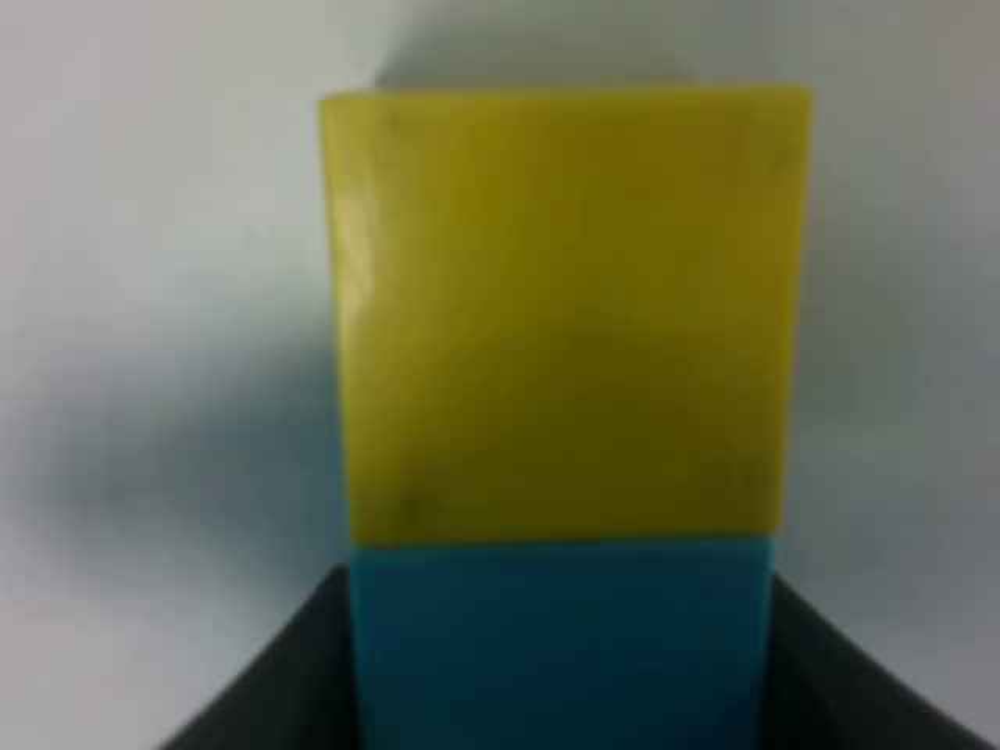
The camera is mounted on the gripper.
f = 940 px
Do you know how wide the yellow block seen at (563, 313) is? ~0.042 m
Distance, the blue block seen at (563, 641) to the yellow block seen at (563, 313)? ~0.034 m
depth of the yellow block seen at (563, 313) ~0.087 m
